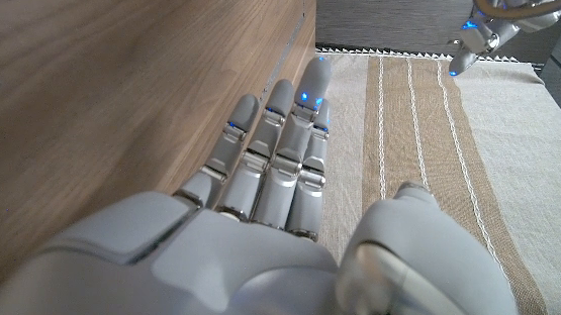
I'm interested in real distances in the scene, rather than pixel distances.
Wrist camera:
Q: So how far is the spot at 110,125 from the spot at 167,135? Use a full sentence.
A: The distance separating the spot at 110,125 and the spot at 167,135 is roughly 4.9 cm.
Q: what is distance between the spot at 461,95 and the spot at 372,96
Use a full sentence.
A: From the spot at 461,95 to the spot at 372,96 it is 30.0 cm.
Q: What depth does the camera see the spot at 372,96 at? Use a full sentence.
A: The spot at 372,96 sits 78.1 cm from the camera.
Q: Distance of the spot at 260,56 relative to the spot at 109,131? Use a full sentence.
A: The estimated distance from the spot at 260,56 to the spot at 109,131 is 28.1 cm.
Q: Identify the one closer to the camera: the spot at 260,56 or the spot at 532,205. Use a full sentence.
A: In the depth comparison of the spot at 260,56 and the spot at 532,205, the closer one is the spot at 260,56.
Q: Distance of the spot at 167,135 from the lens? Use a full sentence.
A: The spot at 167,135 appears at a camera distance of 20.6 cm.
